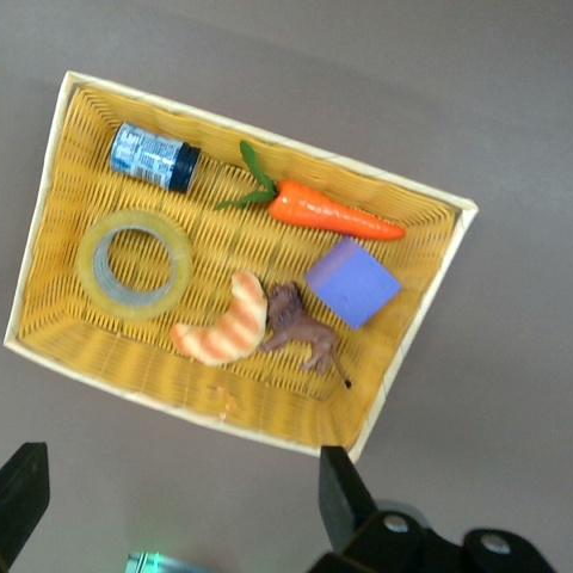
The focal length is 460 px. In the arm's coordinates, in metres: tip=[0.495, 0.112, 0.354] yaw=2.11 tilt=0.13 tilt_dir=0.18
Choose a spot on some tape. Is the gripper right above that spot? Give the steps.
Tape: at (134, 265)
Going straight down, the gripper lands at: (220, 266)
Offset right in the picture ≈ -0.094 m
Offset up in the picture ≈ 0.002 m
Picture right, in the arm's axes = (cos(yaw), sin(yaw)) = (cos(2.11), sin(2.11)) = (-0.513, 0.858)
Picture up, in the arm's axes = (-sin(yaw), cos(yaw)) = (-0.858, -0.513)
Move = offset right × picture right + offset up × picture up = -0.094 × (-0.513, 0.858) + 0.002 × (-0.858, -0.513) = (0.047, -0.082) m
Goal = tip + move = (0.495, 0.112) + (0.047, -0.082) = (0.542, 0.030) m
Distance to move = √(0.047² + (-0.082)²) = 0.095 m
Lined up (within 0.02 m)? 0.095 ≥ 0.02, so no
